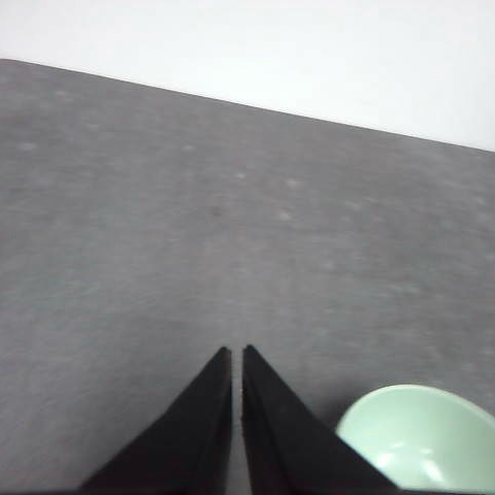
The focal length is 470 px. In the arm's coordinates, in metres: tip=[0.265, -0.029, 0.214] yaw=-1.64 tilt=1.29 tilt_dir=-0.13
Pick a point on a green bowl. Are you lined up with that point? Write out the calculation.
Green bowl: at (441, 444)
Spot straight below the gripper: below the picture
Error right in the picture ~ 0.172 m
Error up in the picture ~ 0.094 m
Picture right, in the arm's axes = (cos(yaw), sin(yaw)) = (cos(-1.64), sin(-1.64)) = (-0.069, -0.998)
Picture up, in the arm's axes = (-sin(yaw), cos(yaw)) = (0.998, -0.069)
Move = error right * picture right + error up * picture up = 0.172 * (-0.069, -0.998) + 0.094 * (0.998, -0.069) = (0.082, -0.178) m
New position = tip + move = (0.265, -0.029) + (0.082, -0.178) = (0.347, -0.207) m
Length of the move = sqrt(0.082**2 + (-0.178)**2) = 0.196 m
Lined up (within 0.02 m)? 0.196 >= 0.02, so no
